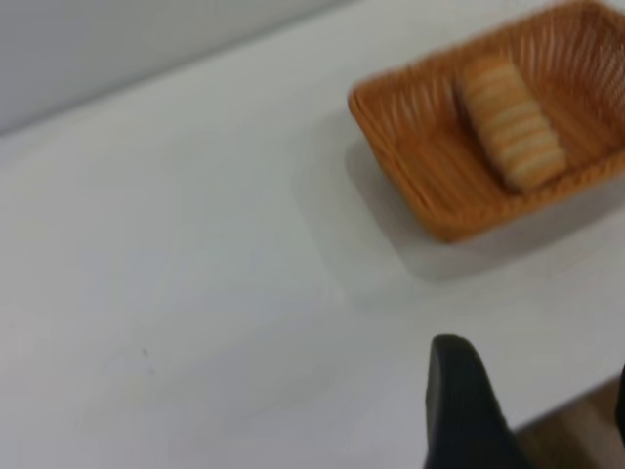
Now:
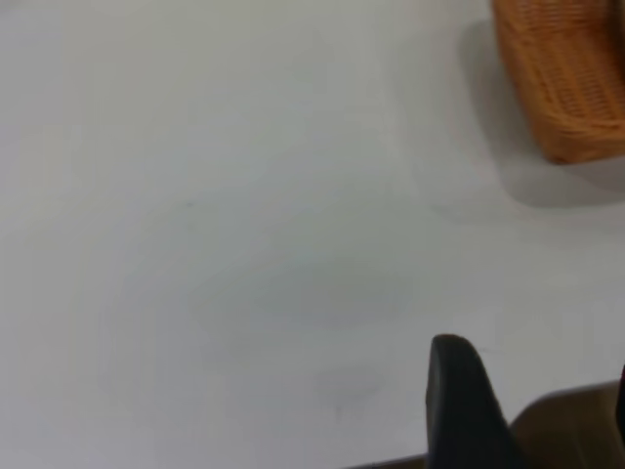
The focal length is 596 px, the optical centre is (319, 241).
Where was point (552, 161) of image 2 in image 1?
[442, 244]
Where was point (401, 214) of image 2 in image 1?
[331, 315]
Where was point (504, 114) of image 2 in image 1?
[395, 211]
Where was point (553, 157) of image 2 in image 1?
[442, 242]
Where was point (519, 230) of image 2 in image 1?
[430, 307]
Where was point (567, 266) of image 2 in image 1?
[476, 329]
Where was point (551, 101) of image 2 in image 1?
[426, 203]
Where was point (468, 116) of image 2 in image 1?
[366, 219]
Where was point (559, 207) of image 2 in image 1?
[457, 281]
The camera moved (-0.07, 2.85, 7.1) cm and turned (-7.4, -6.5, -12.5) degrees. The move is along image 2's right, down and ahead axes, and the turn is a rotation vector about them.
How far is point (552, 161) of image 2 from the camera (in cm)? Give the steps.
Same point in image 1: (442, 244)
Lens distortion: small
Without the rotation = (442, 244) rotated by (7.4, 6.5, 12.5) degrees = (520, 201)
Parallax in y = 201 - 161 = 40 px
Pixels from centre = 201 - 241 = -40 px
Depth = (focal length * move down - pixels from centre * move ahead) / parallax = (596 * 2.85 - (-40) * 7.1) / 40 = (1698.6 - (-284)) / 40 = 1982.6 / 40 = 49.6 cm
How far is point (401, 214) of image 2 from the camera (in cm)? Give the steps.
Same point in image 1: (331, 315)
Lens distortion: small
Without the rotation = (331, 315) rotated by (7.4, 6.5, 12.5) degrees = (390, 247)
Parallax in y = 247 - 214 = 33 px
Pixels from centre = 247 - 241 = 6 px
Depth = (focal length * move down - pixels from centre * move ahead) / parallax = (596 * 2.85 - 6 * 7.1) / 33 = (1698.6 - 42.6) / 33 = 1656 / 33 = 50.2 cm
